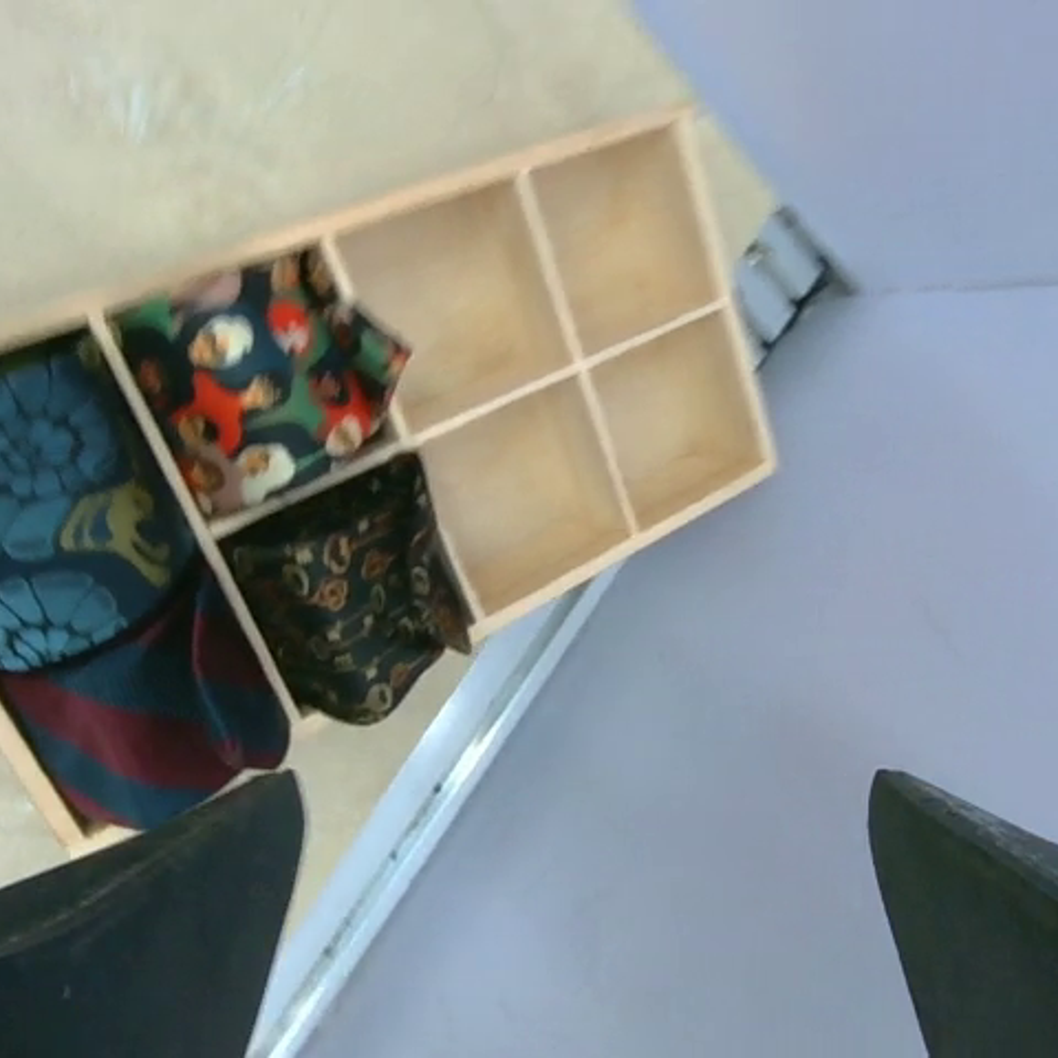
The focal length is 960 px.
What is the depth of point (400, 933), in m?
0.452
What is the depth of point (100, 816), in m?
0.301
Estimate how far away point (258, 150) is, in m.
0.350
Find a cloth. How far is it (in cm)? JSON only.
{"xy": [338, 563], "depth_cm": 31.4}
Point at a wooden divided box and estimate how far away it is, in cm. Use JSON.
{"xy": [532, 265], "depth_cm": 37.6}
